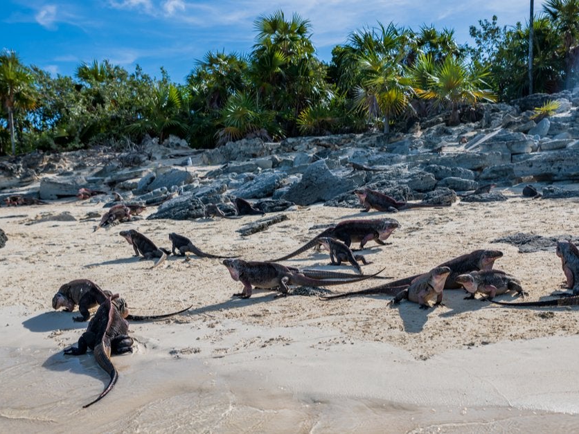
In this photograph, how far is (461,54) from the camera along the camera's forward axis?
31.9 m

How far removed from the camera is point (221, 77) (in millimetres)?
26748

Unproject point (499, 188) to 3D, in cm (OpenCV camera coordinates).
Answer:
(421, -57, 1142)

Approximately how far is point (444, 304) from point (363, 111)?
1864cm

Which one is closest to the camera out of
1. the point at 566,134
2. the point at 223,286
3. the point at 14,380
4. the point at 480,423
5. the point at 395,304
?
the point at 480,423

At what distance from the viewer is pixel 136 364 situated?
149 inches

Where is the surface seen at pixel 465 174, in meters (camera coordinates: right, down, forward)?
(3.79, -0.92, 12.27)

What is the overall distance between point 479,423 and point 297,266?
3.68m

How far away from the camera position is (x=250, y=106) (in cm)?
2361

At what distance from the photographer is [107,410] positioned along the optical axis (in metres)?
3.15

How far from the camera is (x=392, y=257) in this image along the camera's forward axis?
657 cm

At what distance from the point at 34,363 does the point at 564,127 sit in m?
15.2

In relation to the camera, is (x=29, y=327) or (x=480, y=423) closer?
(x=480, y=423)

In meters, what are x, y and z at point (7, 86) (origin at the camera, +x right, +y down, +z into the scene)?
(-12.82, -5.93, 24.64)

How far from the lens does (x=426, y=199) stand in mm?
10266

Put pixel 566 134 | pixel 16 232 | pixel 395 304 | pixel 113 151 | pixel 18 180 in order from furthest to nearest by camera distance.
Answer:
pixel 113 151 > pixel 18 180 > pixel 566 134 > pixel 16 232 > pixel 395 304

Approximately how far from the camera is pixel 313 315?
4593 millimetres

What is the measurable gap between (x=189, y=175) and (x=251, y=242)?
29.6ft

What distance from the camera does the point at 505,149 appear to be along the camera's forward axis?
13898mm

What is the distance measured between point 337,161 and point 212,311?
1100 cm

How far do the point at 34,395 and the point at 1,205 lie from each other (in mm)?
14725

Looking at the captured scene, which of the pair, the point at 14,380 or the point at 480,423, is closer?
the point at 480,423

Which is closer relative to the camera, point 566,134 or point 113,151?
point 566,134
